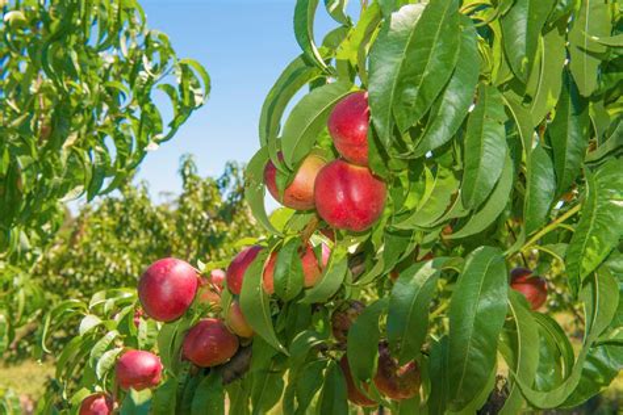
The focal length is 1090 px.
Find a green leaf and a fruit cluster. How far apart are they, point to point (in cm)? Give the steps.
Green leaf: pixel (476, 323), depth ≈ 91.5 cm
Fruit cluster: pixel (338, 176), depth ≈ 104.5 cm
Difference across the image ≈ 17.0 cm
Depth difference = 104.5 − 91.5 = 13.0 cm
Straight-line distance = √(difference across the image² + depth difference²) = √(17.0² + 13.0²) = 21.4 cm
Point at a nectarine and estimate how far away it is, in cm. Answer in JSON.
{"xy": [351, 128], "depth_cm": 97.3}
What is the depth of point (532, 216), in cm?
95.3
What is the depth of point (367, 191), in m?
1.039
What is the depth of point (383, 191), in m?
1.064
